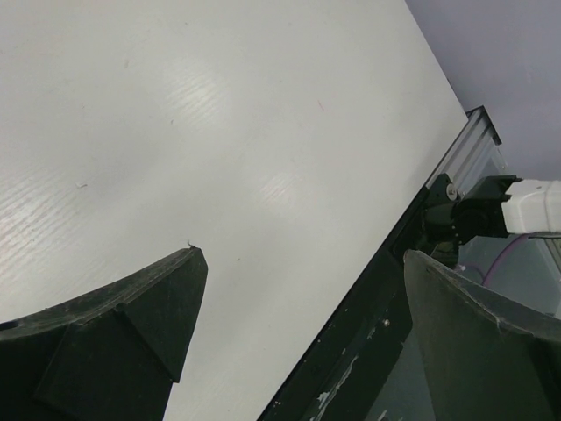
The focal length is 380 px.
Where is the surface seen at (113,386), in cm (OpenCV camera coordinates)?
(-3.7, 3.9, 8.7)

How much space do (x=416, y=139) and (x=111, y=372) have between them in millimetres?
615

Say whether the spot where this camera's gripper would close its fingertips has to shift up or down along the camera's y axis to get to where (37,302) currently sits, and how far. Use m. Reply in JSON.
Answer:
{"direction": "down", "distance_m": 0.059}

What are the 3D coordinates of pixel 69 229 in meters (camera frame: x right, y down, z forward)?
(-0.186, 0.017, 0.353)

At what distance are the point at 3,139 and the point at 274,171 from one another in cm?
26.1

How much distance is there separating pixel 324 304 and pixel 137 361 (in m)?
0.409

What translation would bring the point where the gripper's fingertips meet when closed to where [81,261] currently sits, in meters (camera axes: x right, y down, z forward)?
(-0.186, 0.028, 0.205)

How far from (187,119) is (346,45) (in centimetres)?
28.2

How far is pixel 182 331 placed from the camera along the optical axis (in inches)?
5.03

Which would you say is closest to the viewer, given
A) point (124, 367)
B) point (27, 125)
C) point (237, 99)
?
point (124, 367)

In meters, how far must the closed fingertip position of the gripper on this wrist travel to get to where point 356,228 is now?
0.392

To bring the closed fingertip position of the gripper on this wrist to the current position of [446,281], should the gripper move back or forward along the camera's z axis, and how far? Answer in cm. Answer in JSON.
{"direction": "back", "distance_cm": 4.9}

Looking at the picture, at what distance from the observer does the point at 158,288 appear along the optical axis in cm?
10.9

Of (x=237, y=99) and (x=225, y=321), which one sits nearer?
(x=225, y=321)

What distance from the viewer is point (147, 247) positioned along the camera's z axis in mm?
384

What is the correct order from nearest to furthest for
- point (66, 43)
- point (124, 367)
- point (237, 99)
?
point (124, 367), point (66, 43), point (237, 99)

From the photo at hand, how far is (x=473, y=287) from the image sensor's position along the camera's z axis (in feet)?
0.319

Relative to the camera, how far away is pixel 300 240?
1.567ft

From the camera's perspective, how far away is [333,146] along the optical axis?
20.59 inches

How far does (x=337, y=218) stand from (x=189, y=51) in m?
0.271

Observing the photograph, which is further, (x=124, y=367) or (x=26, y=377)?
(x=124, y=367)

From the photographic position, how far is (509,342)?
6.4 centimetres

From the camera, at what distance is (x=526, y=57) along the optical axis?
629 mm

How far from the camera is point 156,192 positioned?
395mm

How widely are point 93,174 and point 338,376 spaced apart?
14.55 inches

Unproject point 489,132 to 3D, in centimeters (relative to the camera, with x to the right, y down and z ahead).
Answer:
(42.9, -16.1, 74.2)
